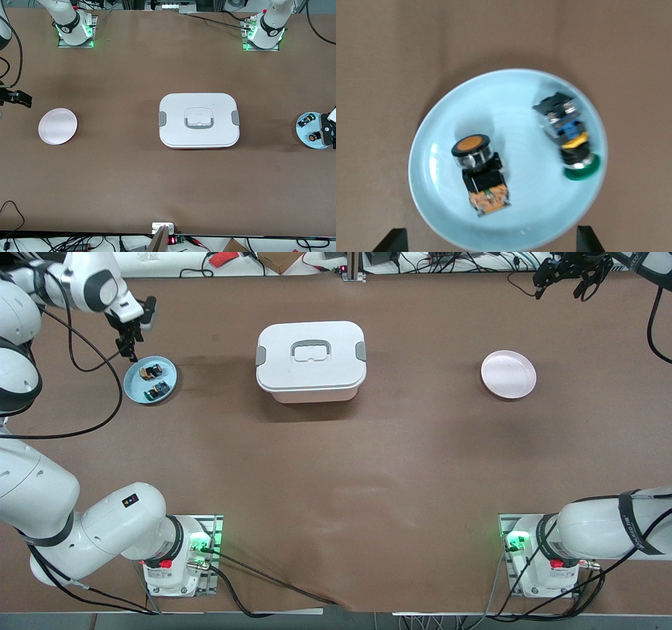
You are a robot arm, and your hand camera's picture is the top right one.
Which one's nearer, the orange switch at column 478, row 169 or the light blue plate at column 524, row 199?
orange switch
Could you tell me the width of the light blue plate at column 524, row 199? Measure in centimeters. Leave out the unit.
18.5
